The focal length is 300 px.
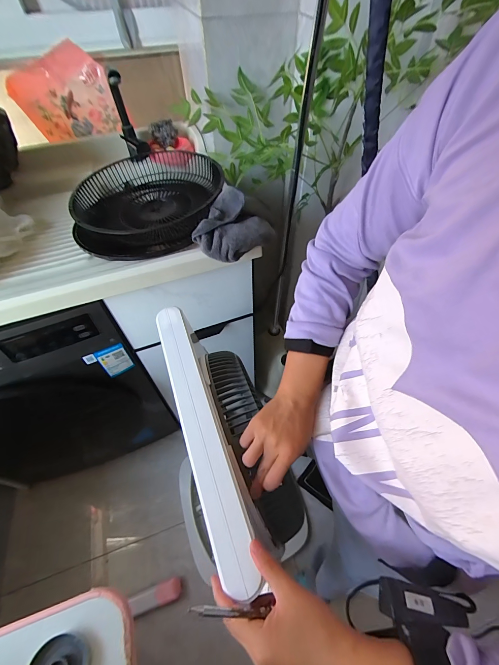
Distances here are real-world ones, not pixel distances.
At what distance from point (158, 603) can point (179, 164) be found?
1348mm

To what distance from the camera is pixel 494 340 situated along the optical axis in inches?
6.41

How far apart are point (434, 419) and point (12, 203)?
1.11m

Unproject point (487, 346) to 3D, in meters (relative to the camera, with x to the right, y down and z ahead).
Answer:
(0.138, 0.008, 0.168)

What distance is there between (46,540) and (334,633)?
1.25m

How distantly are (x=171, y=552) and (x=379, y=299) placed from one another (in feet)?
4.00

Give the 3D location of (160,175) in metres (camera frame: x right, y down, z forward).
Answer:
(-0.234, -0.414, 0.787)

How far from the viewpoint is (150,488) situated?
120.0cm

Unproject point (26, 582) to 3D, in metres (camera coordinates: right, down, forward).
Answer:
(-0.752, 0.843, 1.028)

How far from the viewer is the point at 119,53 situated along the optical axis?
39.94 inches

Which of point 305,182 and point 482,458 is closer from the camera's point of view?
point 482,458

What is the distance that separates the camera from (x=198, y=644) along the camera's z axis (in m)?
0.96

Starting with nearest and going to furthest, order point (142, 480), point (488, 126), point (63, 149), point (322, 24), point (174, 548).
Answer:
point (488, 126)
point (322, 24)
point (63, 149)
point (174, 548)
point (142, 480)

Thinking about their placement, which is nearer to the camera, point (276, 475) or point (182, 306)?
point (276, 475)

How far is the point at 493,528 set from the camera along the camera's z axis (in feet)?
0.58

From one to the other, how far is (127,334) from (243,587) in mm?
579

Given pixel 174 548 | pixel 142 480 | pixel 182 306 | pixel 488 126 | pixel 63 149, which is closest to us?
pixel 488 126

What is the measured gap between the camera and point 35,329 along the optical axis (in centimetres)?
62.5

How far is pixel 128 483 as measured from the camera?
1201 mm

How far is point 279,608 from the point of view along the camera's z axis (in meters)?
0.27

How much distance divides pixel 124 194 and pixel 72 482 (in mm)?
1087

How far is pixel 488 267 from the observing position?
0.536ft

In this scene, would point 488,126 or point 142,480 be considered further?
point 142,480
